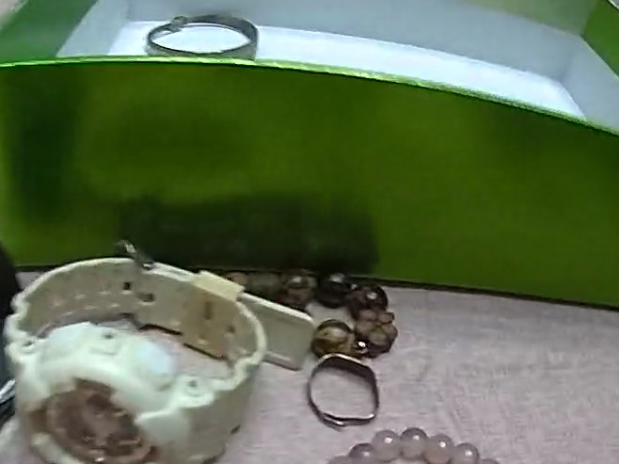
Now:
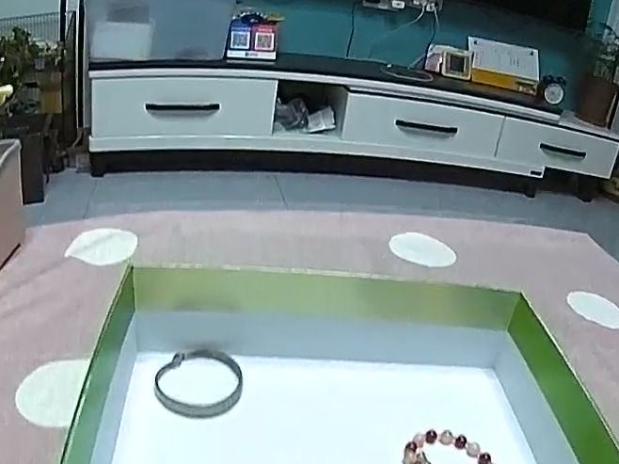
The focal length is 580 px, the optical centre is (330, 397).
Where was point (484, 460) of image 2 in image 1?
hidden
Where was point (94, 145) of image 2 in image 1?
out of view
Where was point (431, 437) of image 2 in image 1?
hidden
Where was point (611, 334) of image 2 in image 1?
out of view
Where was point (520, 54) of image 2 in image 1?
out of view
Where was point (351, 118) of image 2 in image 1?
out of view
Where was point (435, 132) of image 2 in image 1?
out of view
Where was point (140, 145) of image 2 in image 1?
out of view
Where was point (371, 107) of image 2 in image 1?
out of view
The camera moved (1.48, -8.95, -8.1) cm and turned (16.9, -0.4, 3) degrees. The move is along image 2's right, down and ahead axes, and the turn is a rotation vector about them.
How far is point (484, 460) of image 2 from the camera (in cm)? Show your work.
Same point in image 1: hidden, so can't triangulate
Depth ≈ 36.0 cm
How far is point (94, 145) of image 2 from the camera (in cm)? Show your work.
Same point in image 1: out of view, so can't triangulate
Depth ≈ 164.2 cm
